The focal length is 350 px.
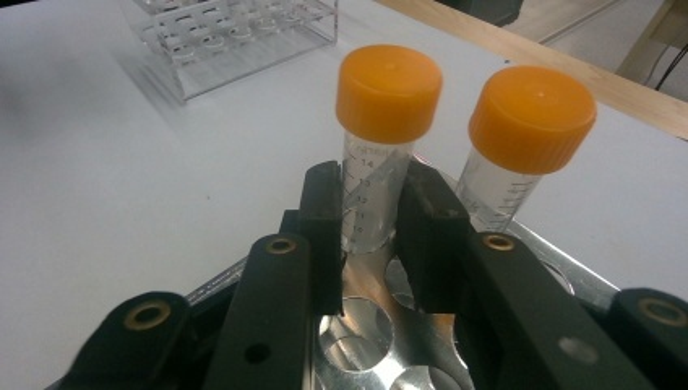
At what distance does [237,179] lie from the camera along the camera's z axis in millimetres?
222

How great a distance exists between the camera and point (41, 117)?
256mm

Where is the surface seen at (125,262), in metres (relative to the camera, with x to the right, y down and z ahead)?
(-0.113, 0.035, 0.182)

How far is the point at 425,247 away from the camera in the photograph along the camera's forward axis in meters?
0.077

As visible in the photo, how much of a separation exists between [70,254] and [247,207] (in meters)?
0.094

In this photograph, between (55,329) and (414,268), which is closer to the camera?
(414,268)

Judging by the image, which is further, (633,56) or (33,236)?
(633,56)

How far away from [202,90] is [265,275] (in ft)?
0.830

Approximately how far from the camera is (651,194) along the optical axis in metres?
0.220

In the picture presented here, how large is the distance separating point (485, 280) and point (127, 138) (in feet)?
0.843

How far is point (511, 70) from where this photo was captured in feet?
0.232

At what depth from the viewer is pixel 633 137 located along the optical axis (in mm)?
256

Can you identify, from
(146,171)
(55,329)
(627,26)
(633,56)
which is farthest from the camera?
(627,26)

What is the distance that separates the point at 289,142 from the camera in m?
0.245

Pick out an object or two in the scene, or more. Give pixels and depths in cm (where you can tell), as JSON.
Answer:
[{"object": "metal rack", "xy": [357, 333]}, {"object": "orange cap", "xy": [388, 93], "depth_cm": 5.6}]

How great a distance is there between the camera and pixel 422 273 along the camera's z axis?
8.0cm

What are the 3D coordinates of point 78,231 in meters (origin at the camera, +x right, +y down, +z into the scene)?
(-0.147, 0.020, 0.194)

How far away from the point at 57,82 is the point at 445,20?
397mm
